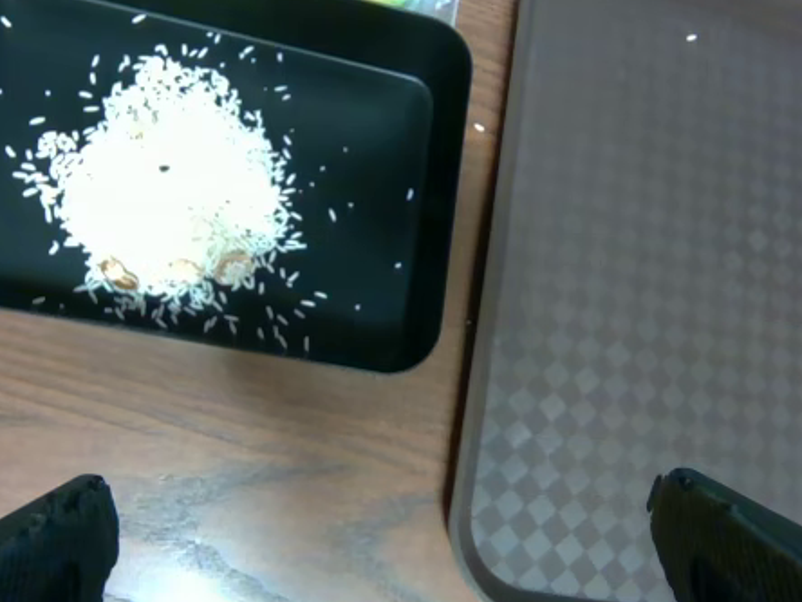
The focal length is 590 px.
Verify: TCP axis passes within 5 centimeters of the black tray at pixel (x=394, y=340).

no

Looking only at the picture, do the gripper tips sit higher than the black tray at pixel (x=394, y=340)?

no

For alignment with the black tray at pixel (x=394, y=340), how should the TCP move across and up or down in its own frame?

right 0.8 centimeters, down 8.2 centimeters

